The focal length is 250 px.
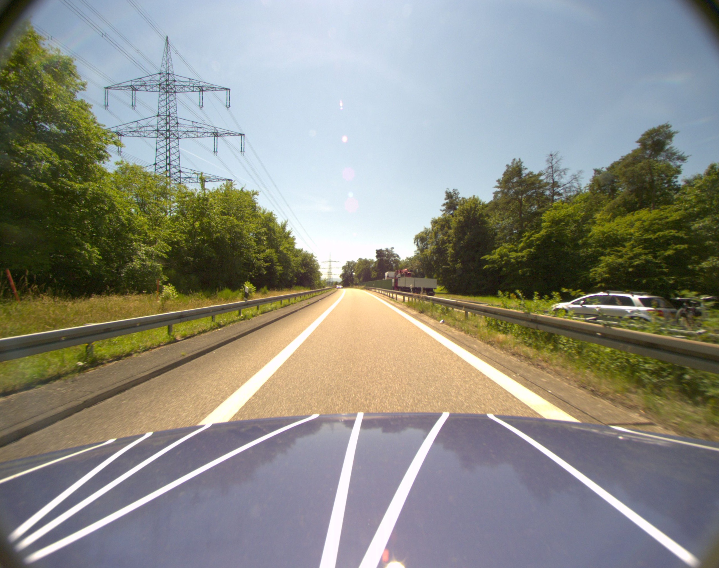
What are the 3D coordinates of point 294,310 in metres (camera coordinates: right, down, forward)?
(-4.04, 1.41, 15.26)

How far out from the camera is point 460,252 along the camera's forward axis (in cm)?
3740

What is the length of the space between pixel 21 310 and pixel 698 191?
130 feet

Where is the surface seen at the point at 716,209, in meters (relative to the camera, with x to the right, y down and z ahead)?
(28.29, -6.16, 20.10)

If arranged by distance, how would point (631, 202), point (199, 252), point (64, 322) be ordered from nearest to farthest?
1. point (64, 322)
2. point (199, 252)
3. point (631, 202)

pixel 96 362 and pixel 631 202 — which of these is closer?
pixel 96 362

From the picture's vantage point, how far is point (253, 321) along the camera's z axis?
10.4m

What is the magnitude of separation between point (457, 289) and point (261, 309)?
1316 inches

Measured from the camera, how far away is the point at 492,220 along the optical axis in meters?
36.5

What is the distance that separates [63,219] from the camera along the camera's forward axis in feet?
31.0

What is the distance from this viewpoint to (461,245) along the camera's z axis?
3674 cm

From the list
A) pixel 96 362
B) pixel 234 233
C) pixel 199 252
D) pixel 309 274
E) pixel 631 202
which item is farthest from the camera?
pixel 309 274

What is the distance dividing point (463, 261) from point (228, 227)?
30464 mm

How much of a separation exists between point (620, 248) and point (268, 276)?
3529 cm

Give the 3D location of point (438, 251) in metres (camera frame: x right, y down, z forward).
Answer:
(12.91, -5.93, 42.29)

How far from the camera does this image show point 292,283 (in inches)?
1785

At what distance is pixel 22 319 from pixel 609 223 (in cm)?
3890

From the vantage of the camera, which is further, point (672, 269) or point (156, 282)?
point (672, 269)

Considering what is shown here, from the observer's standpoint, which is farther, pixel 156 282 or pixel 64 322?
pixel 156 282

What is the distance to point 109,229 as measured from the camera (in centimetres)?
1290

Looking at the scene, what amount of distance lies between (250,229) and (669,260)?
38180 millimetres

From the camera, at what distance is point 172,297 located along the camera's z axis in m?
11.3

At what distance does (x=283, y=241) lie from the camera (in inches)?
1553
